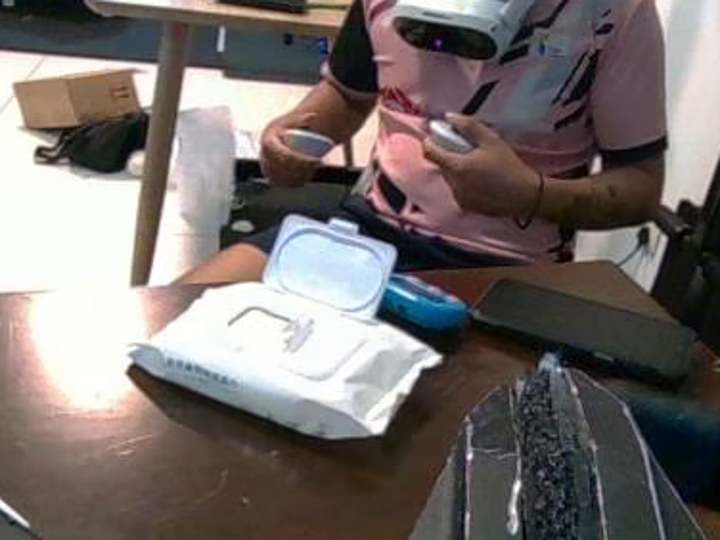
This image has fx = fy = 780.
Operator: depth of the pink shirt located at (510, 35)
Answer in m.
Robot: 0.895m
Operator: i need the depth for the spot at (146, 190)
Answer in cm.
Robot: 122.8cm
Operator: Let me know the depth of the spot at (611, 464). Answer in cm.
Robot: 7.9cm
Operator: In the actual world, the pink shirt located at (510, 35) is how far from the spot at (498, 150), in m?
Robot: 0.155m
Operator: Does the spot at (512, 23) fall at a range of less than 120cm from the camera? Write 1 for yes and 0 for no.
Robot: 1
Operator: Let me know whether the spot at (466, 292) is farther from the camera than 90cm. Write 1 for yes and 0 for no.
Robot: 0
